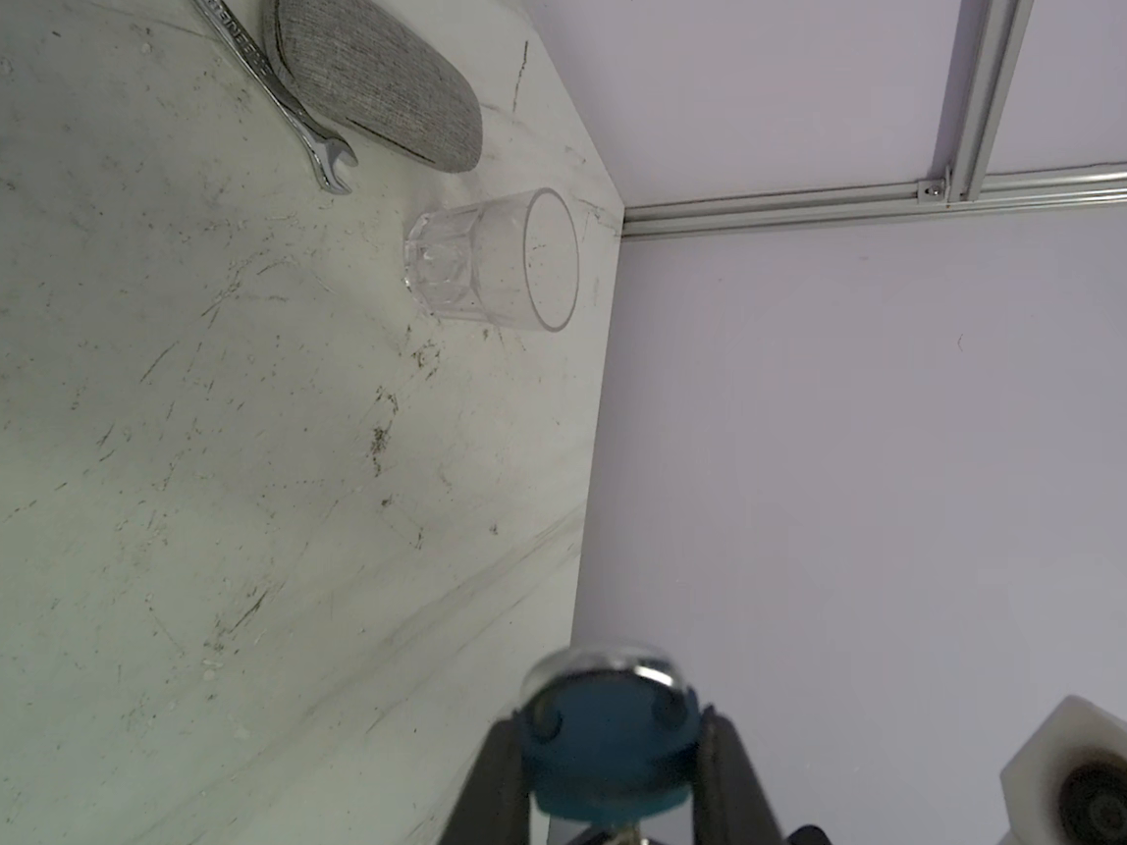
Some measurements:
Does the silver shackle have a width larger than 50 millimeters? (Y/N)
N
Tell me how far into the scene the silver shackle sits, measured from the camera. Give it in millimeters.
89 millimeters
